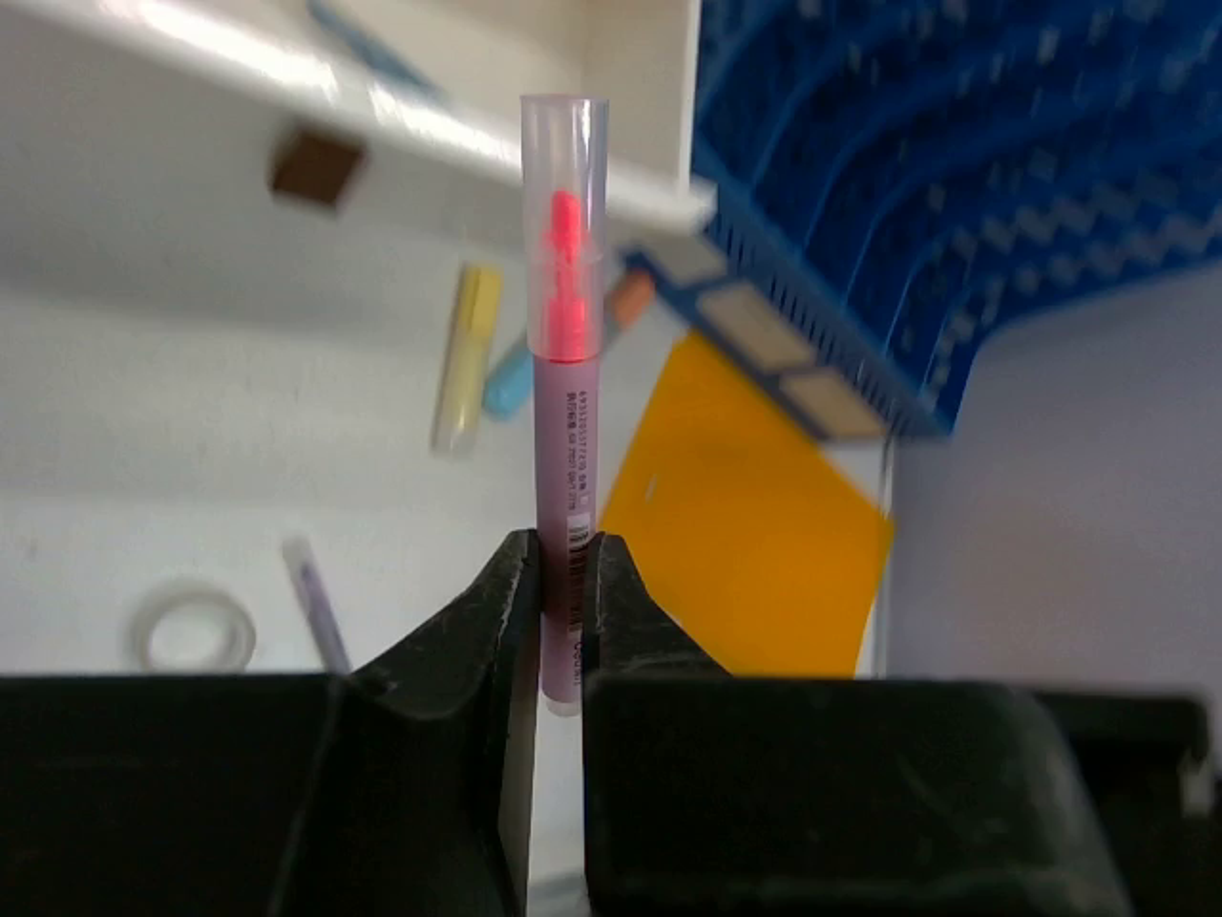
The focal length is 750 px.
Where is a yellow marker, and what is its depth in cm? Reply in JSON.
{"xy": [478, 306], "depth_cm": 45.5}
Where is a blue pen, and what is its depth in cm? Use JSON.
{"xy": [510, 381], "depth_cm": 46.6}
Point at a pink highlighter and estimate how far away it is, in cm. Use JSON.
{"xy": [562, 125], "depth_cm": 10.8}
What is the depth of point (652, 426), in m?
0.55
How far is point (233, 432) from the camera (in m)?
0.39
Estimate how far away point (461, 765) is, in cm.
5.4
